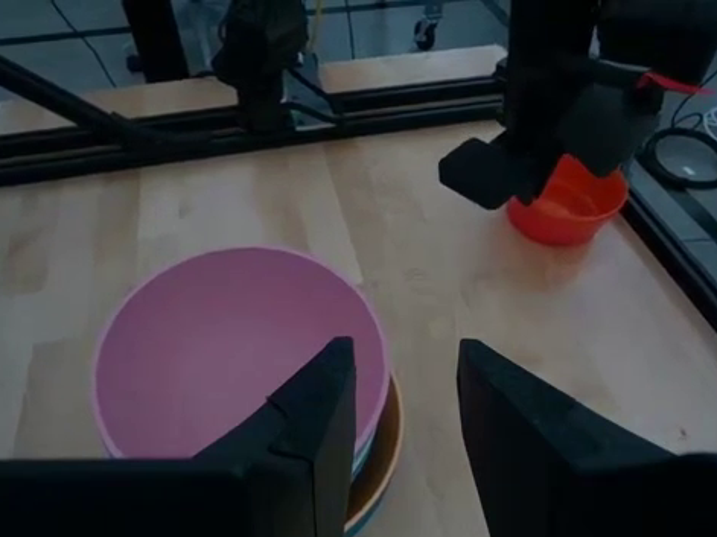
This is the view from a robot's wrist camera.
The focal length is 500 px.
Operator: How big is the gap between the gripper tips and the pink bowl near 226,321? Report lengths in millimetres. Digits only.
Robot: 225
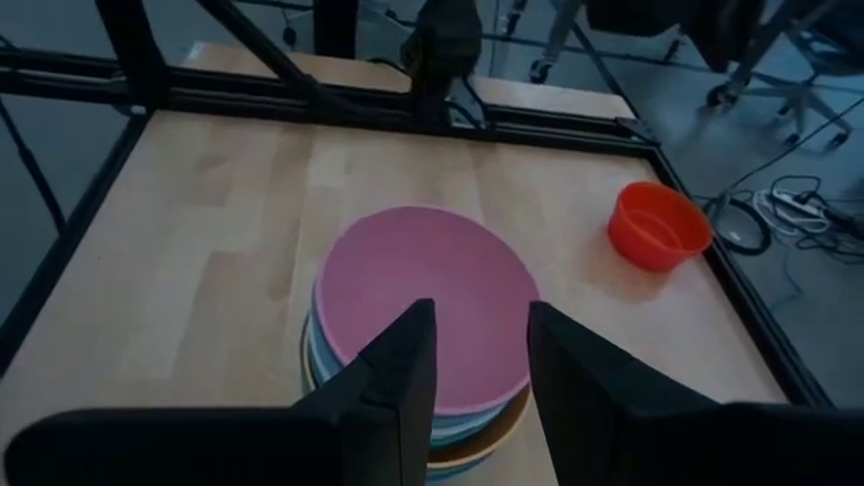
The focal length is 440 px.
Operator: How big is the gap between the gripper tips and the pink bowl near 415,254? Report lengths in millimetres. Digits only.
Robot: 229
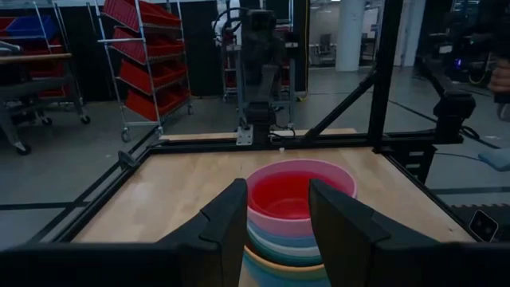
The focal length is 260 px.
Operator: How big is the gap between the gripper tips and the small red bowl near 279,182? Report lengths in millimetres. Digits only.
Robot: 297
